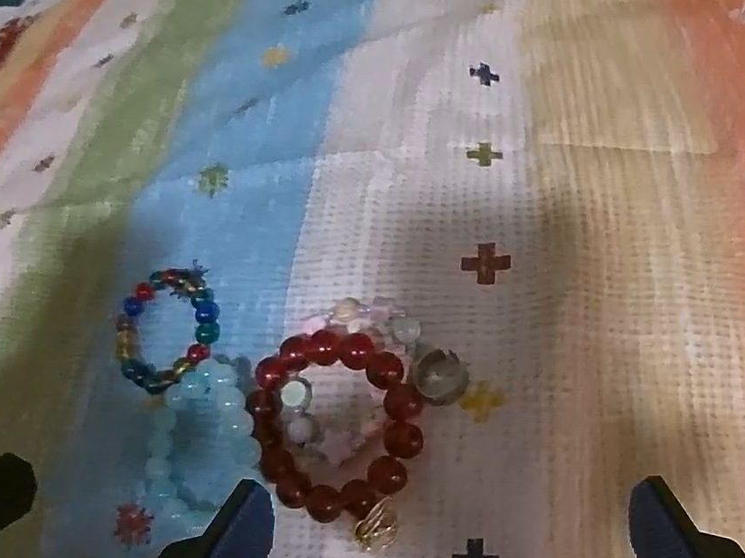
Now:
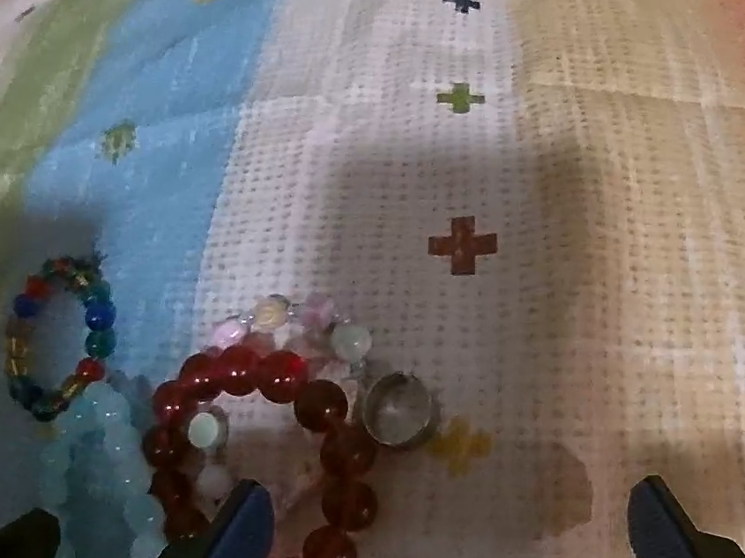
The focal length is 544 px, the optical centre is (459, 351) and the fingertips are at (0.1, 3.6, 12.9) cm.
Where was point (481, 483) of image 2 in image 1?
[496, 425]
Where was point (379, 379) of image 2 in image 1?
[426, 355]
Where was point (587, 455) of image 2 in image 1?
[572, 405]
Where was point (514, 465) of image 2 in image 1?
[520, 412]
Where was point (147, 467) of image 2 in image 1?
[250, 419]
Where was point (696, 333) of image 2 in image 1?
[656, 323]
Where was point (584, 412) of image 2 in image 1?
[571, 375]
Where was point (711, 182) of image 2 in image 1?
[674, 213]
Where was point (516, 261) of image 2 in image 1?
[524, 274]
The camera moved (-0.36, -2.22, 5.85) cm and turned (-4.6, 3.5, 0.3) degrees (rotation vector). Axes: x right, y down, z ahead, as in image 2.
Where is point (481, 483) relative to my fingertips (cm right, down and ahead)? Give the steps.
In image 1: (496, 425)
Lens distortion: small
Corrected for the turn = (496, 425) rotated by (4.6, -3.5, -0.3) degrees = (463, 381)
Parallax in y = 381 - 483 = -102 px
Pixels from centre = 381 - 351 = 30 px
Depth = (focal length * move down - pixels from centre * move ahead) / parallax = (544 * (-2.22) - 30 * 5.85) / (-102) = (-1207.68 - 175.5) / (-102) = -1383.18 / (-102) = 13.6 cm
Right of the camera = (x - centre x) * depth / focal length = (481 - 459) * 13.6 / 544 = 0.5 cm
Down from the camera = (y - centre y) * depth / focal length = (483 - 351) * 13.6 / 544 = 3.3 cm
From the fingertips = (right, down, depth) - fingertips = (0.5, 3.3, 13.6) - (0.1, 3.6, 12.9) = (0.4, -0.3, 0.7) cm
Would closing now pinch that exact spot? maybe
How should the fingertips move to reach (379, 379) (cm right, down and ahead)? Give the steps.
In image 1: (426, 355)
Lens distortion: small
Corrected for the turn = (426, 355) rotated by (4.6, -3.5, -0.3) degrees = (392, 311)
Parallax in y = 311 - 379 = -68 px
Pixels from centre = 311 - 351 = -40 px
Depth = (focal length * move down - pixels from centre * move ahead) / parallax = (544 * (-2.22) - (-40) * 5.85) / (-68) = (-1207.68 - (-234)) / (-68) = -973.68 / (-68) = 14.3 cm
Right of the camera = (x - centre x) * depth / focal length = (379 - 459) * 14.3 / 544 = -2.1 cm
Down from the camera = (y - centre y) * depth / focal length = (379 - 351) * 14.3 / 544 = 0.7 cm
From the fingertips = (right, down, depth) - fingertips = (-2.1, 0.7, 14.3) - (0.1, 3.6, 12.9) = (-2.2, -2.9, 1.4) cm
Would closing now pinch that exact spot? no
